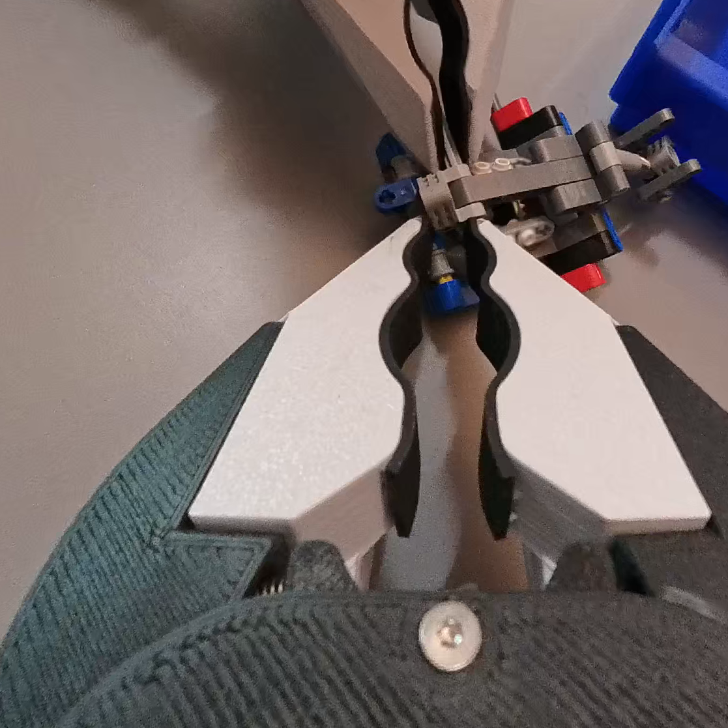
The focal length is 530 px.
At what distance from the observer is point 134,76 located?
0.182 meters

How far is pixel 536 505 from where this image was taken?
71 millimetres

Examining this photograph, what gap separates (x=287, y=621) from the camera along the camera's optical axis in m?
0.058

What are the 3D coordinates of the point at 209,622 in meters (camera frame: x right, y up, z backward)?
(-0.014, -0.024, -0.059)

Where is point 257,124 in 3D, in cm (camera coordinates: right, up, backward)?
(-3.6, 8.6, -18.2)

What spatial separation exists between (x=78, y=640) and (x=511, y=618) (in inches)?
1.70

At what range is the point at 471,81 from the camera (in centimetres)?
12.8

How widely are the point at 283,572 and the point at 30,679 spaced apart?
0.024 meters

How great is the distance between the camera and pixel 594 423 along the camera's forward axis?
7.4cm

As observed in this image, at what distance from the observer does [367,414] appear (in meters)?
0.080

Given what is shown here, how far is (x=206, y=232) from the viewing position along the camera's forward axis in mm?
170

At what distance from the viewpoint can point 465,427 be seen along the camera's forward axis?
0.162 meters

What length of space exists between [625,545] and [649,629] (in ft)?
0.038

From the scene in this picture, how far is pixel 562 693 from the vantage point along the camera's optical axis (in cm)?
5.0

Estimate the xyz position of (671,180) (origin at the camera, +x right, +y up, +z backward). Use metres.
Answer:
(0.105, 0.062, -0.156)

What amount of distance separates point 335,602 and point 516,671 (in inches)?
0.71
